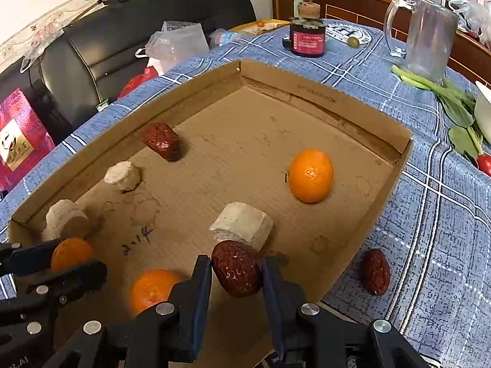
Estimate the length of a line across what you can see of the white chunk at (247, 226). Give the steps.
Actual span ≈ 3.3 cm
Endpoints: (215, 219), (271, 231)
Span in pixels = √((271 - 215)² + (231 - 219)²) = 57 px
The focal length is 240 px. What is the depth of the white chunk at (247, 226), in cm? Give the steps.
Distance from the camera = focal length × actual span / span in pixels = 240 × 3.3 / 57 = 13.9 cm
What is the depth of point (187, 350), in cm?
6.3
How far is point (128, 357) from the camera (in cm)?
5.2
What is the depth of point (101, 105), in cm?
82.4
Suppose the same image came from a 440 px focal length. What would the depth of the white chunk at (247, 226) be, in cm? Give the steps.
Distance from the camera = focal length × actual span / span in pixels = 440 × 3.3 / 57 = 25.5 cm
